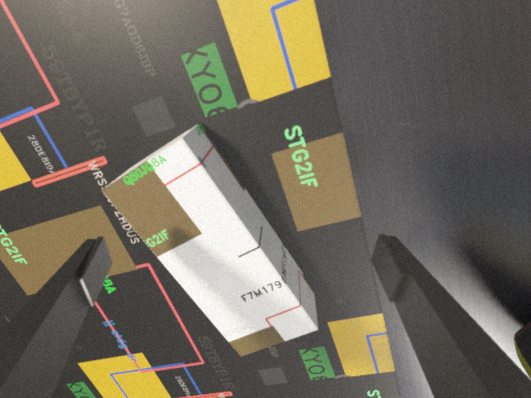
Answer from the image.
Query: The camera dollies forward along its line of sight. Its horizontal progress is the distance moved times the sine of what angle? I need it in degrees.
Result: About 27°
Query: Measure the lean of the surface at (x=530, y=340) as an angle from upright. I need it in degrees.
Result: About 22°
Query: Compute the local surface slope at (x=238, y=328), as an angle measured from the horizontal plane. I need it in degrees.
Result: About 0°
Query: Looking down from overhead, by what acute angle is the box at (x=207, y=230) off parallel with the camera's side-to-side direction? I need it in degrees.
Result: About 59°
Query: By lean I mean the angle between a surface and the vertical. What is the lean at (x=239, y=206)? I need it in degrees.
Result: About 0°
